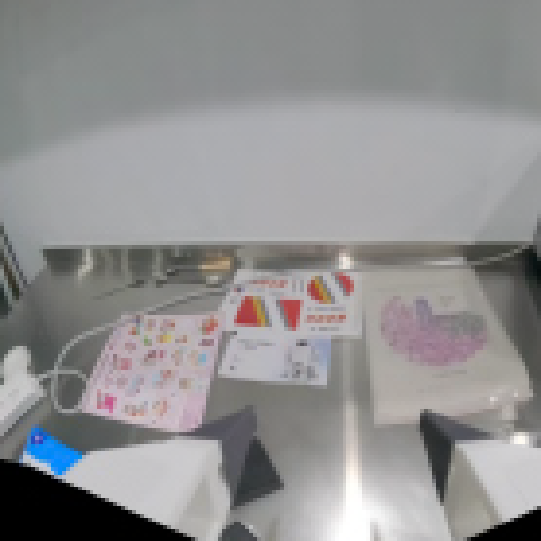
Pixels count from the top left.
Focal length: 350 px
From the look of it, the plain white wall at column 324, row 95 is forty-six centimetres from the camera.
Seen from the camera, the surface at column 395, row 418 lies at a depth of thirty-six centimetres.
The surface at column 410, row 282 sits deeper in the scene than the pink sheet at column 157, row 367, by seven centimetres.
The depth of the surface at column 91, row 324 is fifty-seven centimetres.
Ranking the surface at column 79, row 157 and the surface at column 418, row 383 by depth, the farther comes out as the surface at column 79, row 157.
